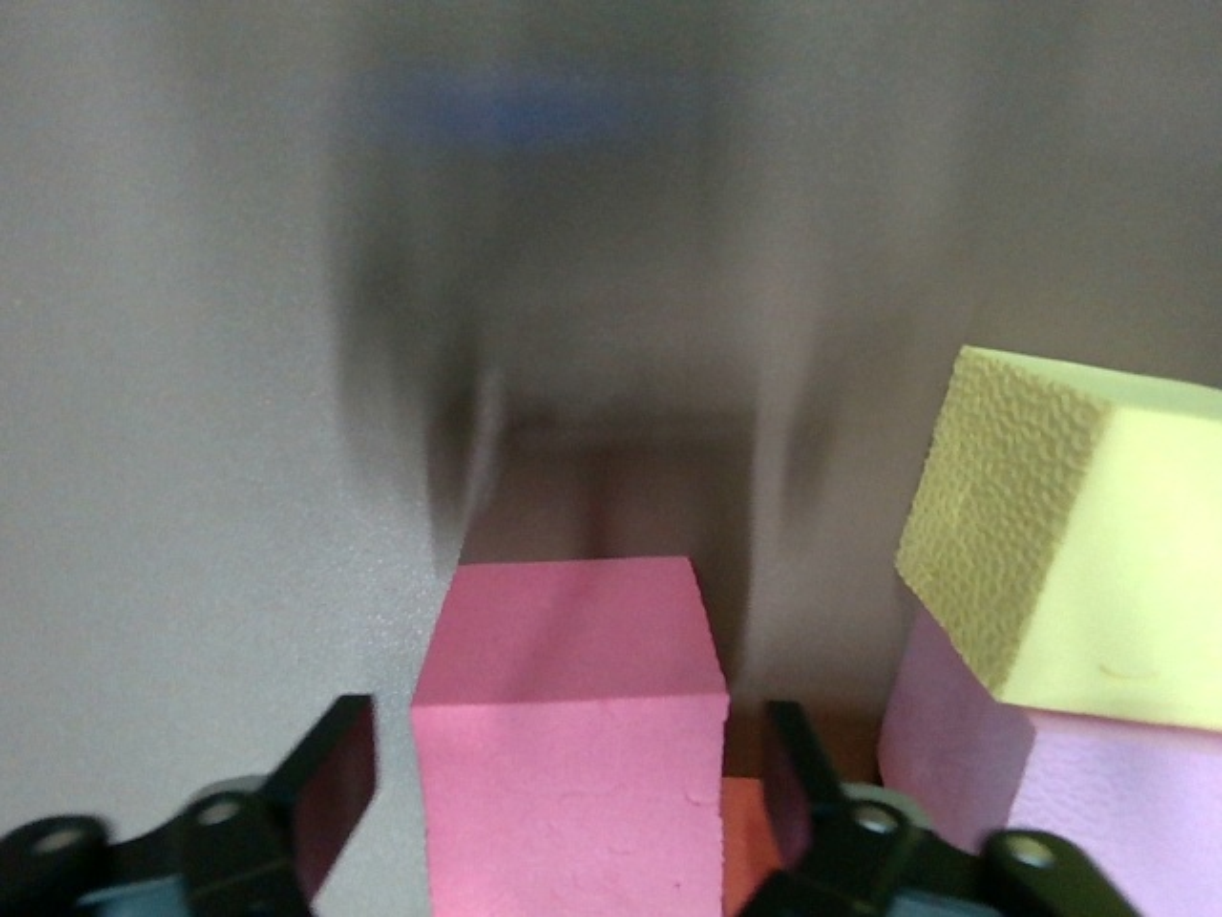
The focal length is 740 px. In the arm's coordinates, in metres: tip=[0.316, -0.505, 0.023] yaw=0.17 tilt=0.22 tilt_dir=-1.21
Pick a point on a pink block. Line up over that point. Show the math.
Pink block: pixel (569, 705)
Spot straight below the gripper: (570, 746)
Error right in the image ≈ 0.002 m
Error up in the image ≈ 0.029 m
Image right, in the arm's axes = (cos(yaw), sin(yaw)) = (cos(0.17), sin(0.17)) = (0.986, 0.169)
Image up, in the arm's axes = (-sin(yaw), cos(yaw)) = (-0.169, 0.986)
Move = error right × image right + error up × image up = 0.002 × (0.986, 0.169) + 0.029 × (-0.169, 0.986) = (-0.003, 0.029) m
Target = tip + move = (0.316, -0.505) + (-0.003, 0.029) = (0.313, -0.476) m
Distance to move = √((-0.003)² + 0.029²) = 0.029 m
Lined up before moving (within 0.02 m)? 0.029 ≥ 0.02, so no
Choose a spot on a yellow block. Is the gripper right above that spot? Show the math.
Yellow block: pixel (1062, 539)
Spot straight below the gripper: (570, 746)
Error right in the image ≈ 0.089 m
Error up in the image ≈ 0.056 m
Image right, in the arm's axes = (cos(yaw), sin(yaw)) = (cos(0.17), sin(0.17)) = (0.986, 0.169)
Image up, in the arm's axes = (-sin(yaw), cos(yaw)) = (-0.169, 0.986)
Move = error right × image right + error up × image up = 0.089 × (0.986, 0.169) + 0.056 × (-0.169, 0.986) = (0.078, 0.070) m
Target = tip + move = (0.316, -0.505) + (0.078, 0.070) = (0.394, -0.435) m
Distance to move = √(0.078² + 0.070²) = 0.105 m
Lined up (within 0.02 m)? 0.105 ≥ 0.02, so no
